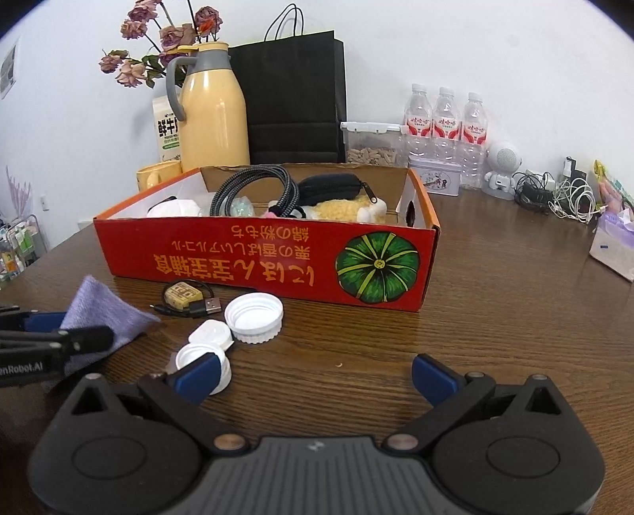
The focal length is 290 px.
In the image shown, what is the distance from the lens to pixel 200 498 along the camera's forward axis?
1.48 inches

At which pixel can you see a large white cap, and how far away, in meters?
[254, 313], 0.202 meters

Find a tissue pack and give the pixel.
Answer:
[612,246]

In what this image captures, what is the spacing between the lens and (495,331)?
200 mm

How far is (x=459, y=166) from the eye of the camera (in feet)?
1.600

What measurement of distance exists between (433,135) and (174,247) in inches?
21.99

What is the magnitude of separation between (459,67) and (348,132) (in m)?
0.325

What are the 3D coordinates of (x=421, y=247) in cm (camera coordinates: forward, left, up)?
(18.9, -7.0, 2.6)

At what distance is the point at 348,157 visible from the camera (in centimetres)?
54.3

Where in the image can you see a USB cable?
(184,295)

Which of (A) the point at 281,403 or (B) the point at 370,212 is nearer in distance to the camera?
(A) the point at 281,403

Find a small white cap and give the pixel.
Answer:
(189, 355)

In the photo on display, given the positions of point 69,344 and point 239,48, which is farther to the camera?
point 239,48

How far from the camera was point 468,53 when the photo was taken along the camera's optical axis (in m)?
0.438

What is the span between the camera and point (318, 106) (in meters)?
0.509

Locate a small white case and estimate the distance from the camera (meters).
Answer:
[210,337], 0.186 meters

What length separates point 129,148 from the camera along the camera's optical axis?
0.777 metres

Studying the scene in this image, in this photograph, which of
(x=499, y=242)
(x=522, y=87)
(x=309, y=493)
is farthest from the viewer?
(x=522, y=87)

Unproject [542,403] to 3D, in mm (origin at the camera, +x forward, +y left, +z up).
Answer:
(67, -70, -37)

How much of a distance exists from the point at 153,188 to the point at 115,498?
38.5 centimetres

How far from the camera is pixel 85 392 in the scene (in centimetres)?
6.4

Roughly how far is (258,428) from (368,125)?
52.3cm
